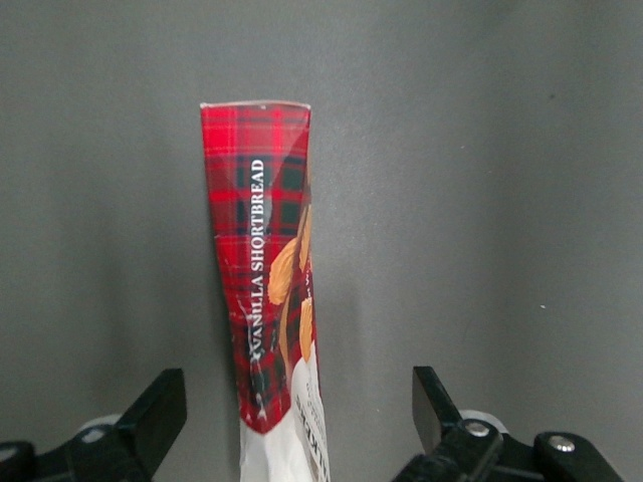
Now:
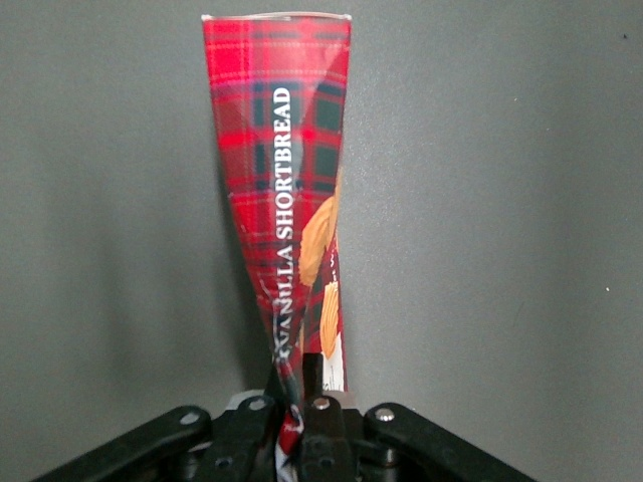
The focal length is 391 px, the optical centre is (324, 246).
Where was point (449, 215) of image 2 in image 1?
[407, 244]
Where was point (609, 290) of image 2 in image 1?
[544, 307]
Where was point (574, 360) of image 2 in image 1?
[515, 368]
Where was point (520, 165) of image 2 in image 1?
[467, 201]
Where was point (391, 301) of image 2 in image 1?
[357, 317]
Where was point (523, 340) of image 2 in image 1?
[472, 351]
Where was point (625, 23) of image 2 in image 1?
[550, 86]
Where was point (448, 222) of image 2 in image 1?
[406, 250]
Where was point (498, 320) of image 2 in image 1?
[450, 334]
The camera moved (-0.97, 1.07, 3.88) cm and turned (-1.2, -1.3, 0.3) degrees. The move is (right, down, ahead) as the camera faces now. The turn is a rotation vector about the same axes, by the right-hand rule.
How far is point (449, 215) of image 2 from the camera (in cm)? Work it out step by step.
Same point in image 1: (407, 244)
Lens distortion: small
Without the rotation = (407, 244) rotated by (1.2, 1.3, -0.3) degrees = (416, 235)
Disparity in x = 416 - 449 = -33 px
Pixels from centre = 416 - 324 = 92 px
Depth = (focal length · move right - pixels from centre · move ahead) / disparity = (391 · (-0.97) - 92 · 3.88) / (-33) = (-379.27 - 356.96) / (-33) = -736.23 / (-33) = 22.3 cm
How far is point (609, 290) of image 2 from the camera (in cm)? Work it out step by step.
Same point in image 1: (544, 307)
Lens distortion: small
Without the rotation = (544, 307) rotated by (1.2, 1.3, -0.3) degrees = (555, 298)
Disparity in x = 555 - 609 = -54 px
Pixels from centre = 555 - 324 = 231 px
Depth = (focal length · move right - pixels from centre · move ahead) / disparity = (391 · (-0.97) - 231 · 3.88) / (-54) = (-379.27 - 896.28) / (-54) = -1275.55 / (-54) = 23.6 cm
